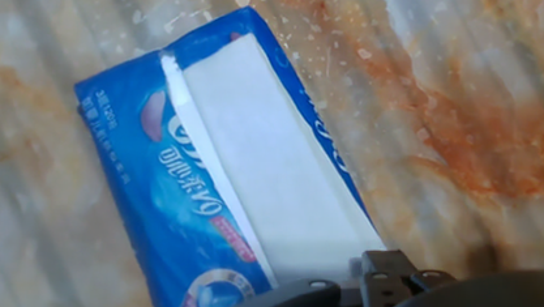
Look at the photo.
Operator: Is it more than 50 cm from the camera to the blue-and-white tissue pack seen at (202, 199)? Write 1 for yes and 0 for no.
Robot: 0
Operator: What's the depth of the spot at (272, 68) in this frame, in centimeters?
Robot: I'd say 25.9 cm.
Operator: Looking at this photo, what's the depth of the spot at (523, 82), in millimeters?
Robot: It's roughly 317 mm from the lens.
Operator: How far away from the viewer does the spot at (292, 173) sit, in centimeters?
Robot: Somewhere near 25.2 cm.
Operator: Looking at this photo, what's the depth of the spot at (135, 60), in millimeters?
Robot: Depth: 257 mm.
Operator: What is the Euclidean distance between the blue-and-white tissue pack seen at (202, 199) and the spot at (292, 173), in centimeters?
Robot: About 3.9 cm, straight-line.
